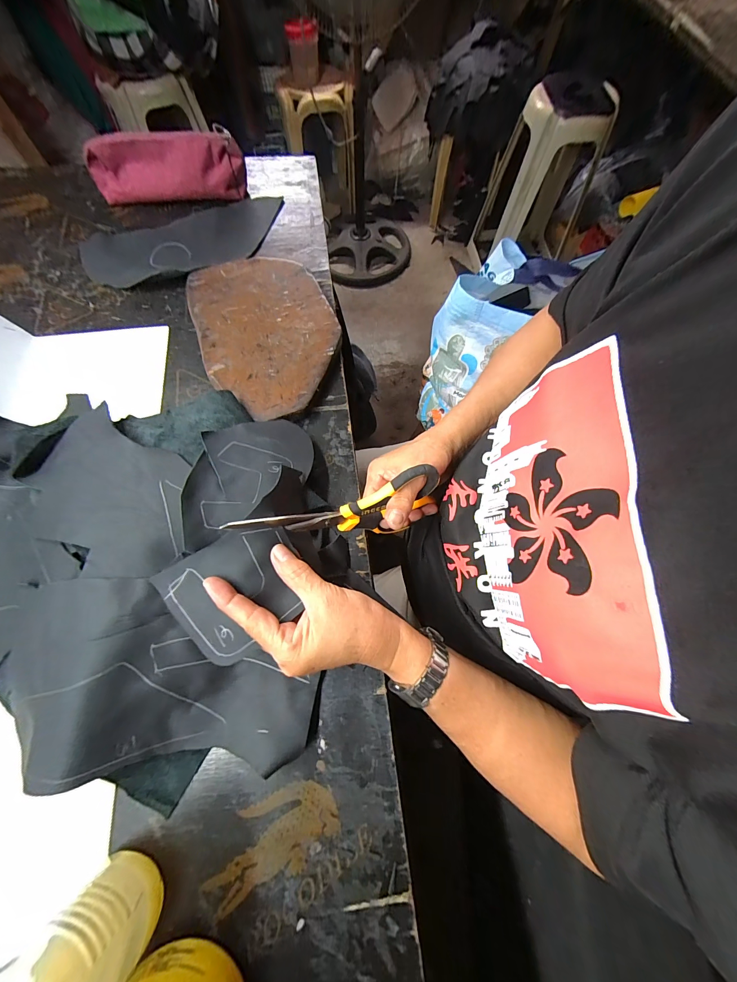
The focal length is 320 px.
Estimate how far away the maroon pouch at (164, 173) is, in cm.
53.6
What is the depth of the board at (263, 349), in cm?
43.7
